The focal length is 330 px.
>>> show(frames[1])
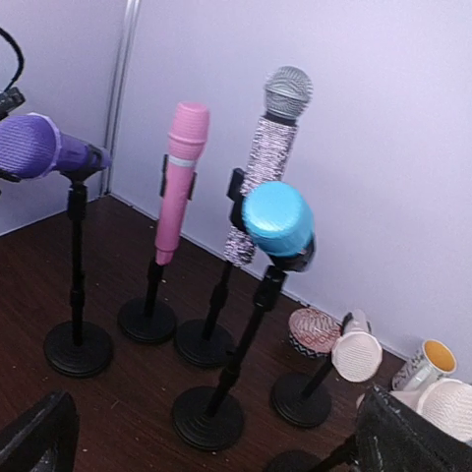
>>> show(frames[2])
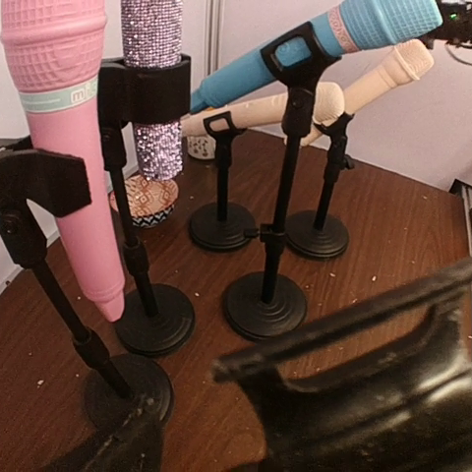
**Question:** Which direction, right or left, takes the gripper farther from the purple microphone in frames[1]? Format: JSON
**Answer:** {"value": "right"}

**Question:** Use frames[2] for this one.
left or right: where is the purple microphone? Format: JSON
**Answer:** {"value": "left"}

